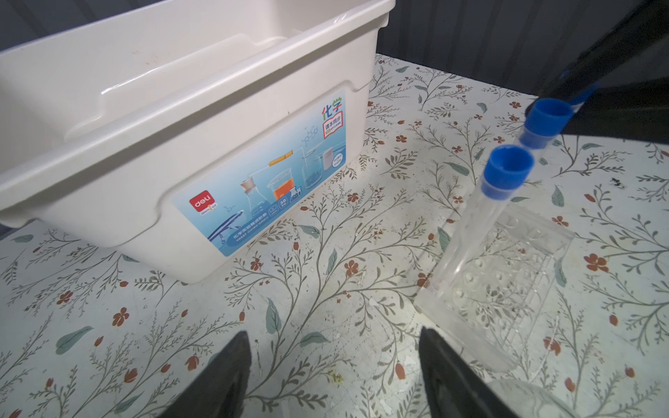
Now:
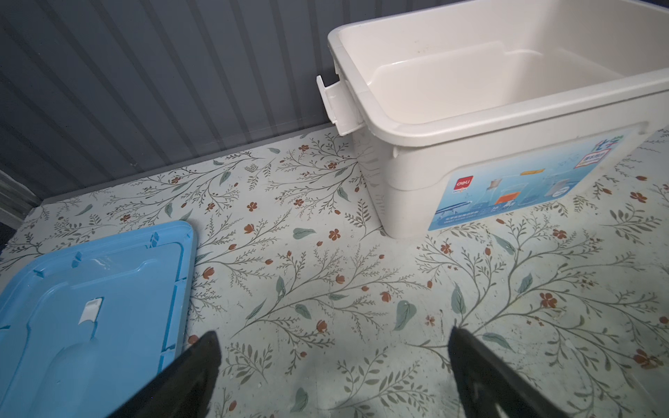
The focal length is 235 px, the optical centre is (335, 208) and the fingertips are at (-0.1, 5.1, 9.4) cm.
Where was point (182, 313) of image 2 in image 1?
out of view
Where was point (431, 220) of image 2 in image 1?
[215, 247]
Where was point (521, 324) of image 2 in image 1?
[332, 307]
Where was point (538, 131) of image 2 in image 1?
[232, 122]
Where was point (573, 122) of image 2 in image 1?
[266, 101]
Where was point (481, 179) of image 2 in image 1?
[223, 189]
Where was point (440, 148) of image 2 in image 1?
[103, 183]
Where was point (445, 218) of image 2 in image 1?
[232, 238]
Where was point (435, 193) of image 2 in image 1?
[174, 226]
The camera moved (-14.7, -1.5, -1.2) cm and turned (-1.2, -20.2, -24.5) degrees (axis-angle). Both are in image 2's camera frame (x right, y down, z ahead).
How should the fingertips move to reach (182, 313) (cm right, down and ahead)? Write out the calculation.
Same point in image 1: out of view, so can't triangulate
Depth by eye ≈ 26.4 cm
Right of the camera ≈ -17.2 cm
Down from the camera ≈ 11.0 cm
Offset = (right, down, depth) − fingertips = (-17.2, 11.0, 26.4) − (-0.1, 5.1, 9.4) = (-17.1, 5.9, 17.0) cm
Is that point where the fingertips would close? no
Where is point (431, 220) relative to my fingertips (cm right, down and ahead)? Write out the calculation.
Same point in image 1: (215, 247)
Lens distortion: small
Corrected for the turn = (215, 247) rotated by (1.2, 20.2, 24.5) degrees = (301, 207)
Disparity in x = 301 − 431 = -130 px
Pixels from centre = 301 − 335 = -34 px
Depth = (focal length × move right − pixels from centre × move ahead) / disparity = (235 × (-14.7) − (-34) × (-1.2)) / (-130) = (-3454.5 − 40.8) / (-130) = -3495.3 / (-130) = 26.9 cm
Right of the camera ≈ 11.0 cm
Down from the camera ≈ 1.2 cm
Offset = (right, down, depth) − fingertips = (11.0, 1.2, 26.9) − (-0.1, 5.1, 9.4) = (11.1, -3.9, 17.5) cm
Is that point where the fingertips would close? no
